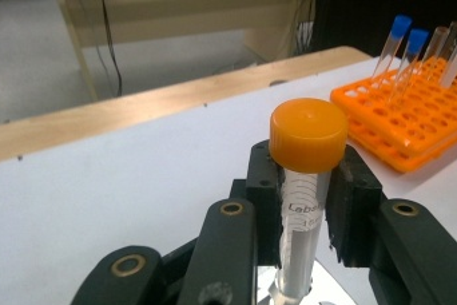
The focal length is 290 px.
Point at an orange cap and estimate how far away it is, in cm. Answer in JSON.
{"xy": [308, 135], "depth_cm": 8.0}
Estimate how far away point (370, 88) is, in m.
0.351
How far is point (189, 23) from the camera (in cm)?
144.8
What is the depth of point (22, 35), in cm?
211.7
